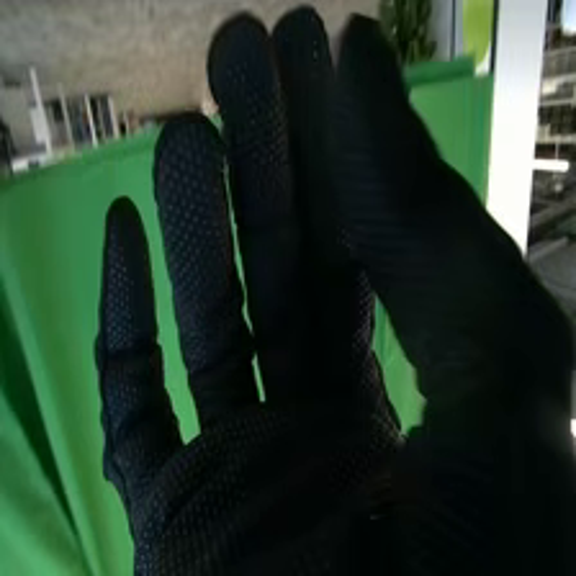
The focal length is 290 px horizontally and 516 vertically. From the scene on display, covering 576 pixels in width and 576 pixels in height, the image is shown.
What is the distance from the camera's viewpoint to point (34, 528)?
797mm

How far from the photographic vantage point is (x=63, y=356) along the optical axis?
0.752 meters

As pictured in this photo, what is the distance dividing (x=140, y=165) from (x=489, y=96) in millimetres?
1204

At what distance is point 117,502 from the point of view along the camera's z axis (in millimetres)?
881

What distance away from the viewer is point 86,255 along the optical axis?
746 millimetres

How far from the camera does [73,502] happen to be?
827mm

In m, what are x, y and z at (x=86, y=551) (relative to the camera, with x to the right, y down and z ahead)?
(-0.608, 0.445, 0.857)

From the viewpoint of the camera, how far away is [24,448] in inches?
29.78

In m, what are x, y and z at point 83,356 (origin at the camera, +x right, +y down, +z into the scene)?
(-0.559, 0.107, 0.778)

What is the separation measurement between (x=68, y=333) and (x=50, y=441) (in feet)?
0.614

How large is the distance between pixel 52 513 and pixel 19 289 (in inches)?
15.02

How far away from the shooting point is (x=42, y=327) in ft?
2.341

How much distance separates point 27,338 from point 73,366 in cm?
10.3

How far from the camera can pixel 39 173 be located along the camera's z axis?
0.670 metres

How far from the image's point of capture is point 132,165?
2.509 feet

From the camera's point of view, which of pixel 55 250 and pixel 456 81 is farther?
pixel 456 81

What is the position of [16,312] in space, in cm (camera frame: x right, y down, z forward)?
(-65.1, 3.5, 68.5)

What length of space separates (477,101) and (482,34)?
1.944m

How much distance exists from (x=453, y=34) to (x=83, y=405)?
304.2cm
